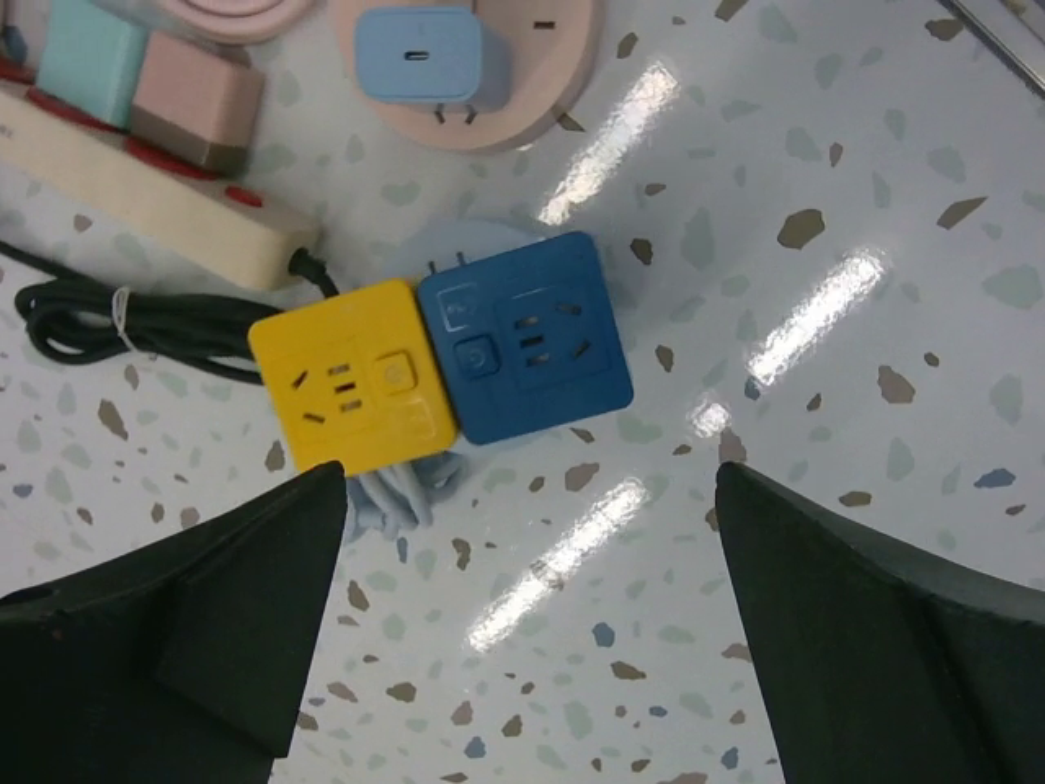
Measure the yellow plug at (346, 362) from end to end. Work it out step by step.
Actual size ≈ 5.8 cm
Edges: (327, 301), (379, 468)
Size in pixels = √((379 - 327)² + (468 - 301)²) = 175 px
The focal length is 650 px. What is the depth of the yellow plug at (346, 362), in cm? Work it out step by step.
Depth = focal length × actual size / size in pixels = 650 × 5.8 / 175 = 21.5 cm
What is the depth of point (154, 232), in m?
0.264
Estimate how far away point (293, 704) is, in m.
0.118
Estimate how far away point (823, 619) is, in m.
0.095
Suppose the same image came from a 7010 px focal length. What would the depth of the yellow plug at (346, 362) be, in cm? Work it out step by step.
Depth = focal length × actual size / size in pixels = 7010 × 5.8 / 175 = 232.3 cm
